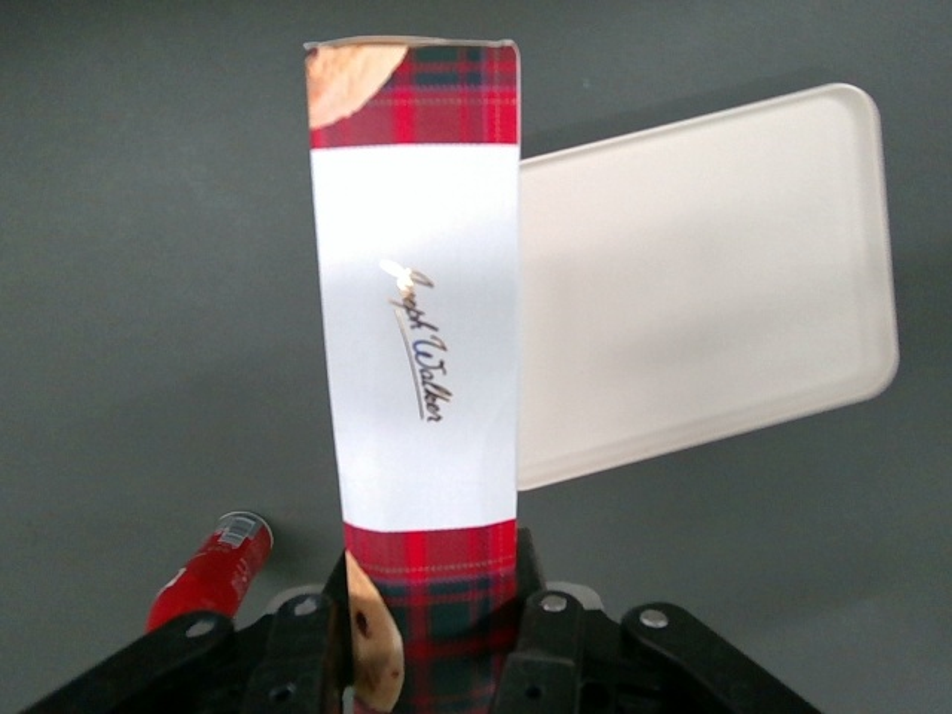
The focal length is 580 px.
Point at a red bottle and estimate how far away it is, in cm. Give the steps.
Pixel: (211, 573)
Endpoints: (188, 561), (240, 605)
Apparent size = √((240 − 188)² + (605 − 561)²) = 68 px
Physical size ≈ 4.9 cm
Distance from the camera = focal length × physical size ÷ apparent size = 580 × 4.9 ÷ 68 = 41.8 cm
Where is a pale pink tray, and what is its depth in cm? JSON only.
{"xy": [699, 283], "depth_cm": 49.2}
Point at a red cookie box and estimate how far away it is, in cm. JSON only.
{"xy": [418, 357], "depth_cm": 11.0}
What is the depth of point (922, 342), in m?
0.53
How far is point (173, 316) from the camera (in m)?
0.45
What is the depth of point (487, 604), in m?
0.12
